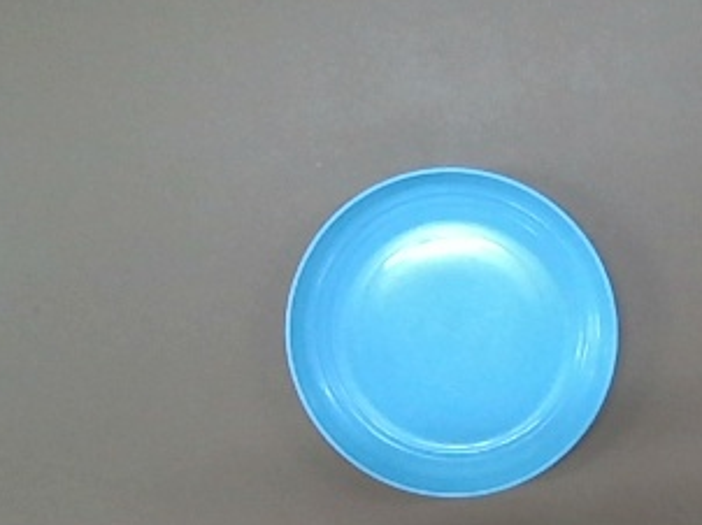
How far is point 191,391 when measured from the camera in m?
0.582

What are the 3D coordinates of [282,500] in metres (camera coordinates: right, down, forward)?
(-0.044, 0.152, 0.575)

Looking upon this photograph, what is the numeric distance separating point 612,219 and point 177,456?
31.1 centimetres

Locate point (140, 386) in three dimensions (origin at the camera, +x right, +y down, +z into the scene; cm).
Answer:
(-13.1, 8.0, 58.8)

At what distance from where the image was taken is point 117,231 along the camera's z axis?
587mm

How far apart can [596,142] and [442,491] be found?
0.230m

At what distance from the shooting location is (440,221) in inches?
21.53

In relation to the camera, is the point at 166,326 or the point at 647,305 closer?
the point at 647,305

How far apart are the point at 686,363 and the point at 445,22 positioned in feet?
0.828

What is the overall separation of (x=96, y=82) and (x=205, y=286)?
0.450ft

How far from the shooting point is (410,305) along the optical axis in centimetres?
55.2

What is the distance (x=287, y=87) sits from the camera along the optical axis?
0.566 meters

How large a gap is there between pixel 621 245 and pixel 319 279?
18.4cm

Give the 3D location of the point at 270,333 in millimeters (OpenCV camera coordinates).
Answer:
(-49, 45, 573)

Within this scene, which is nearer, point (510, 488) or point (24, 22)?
point (510, 488)

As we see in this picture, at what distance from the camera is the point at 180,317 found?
0.582 m

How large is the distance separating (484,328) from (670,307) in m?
0.115

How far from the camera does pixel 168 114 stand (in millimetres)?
579

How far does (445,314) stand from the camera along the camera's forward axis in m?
0.549

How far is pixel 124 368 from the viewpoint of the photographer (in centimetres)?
58.9
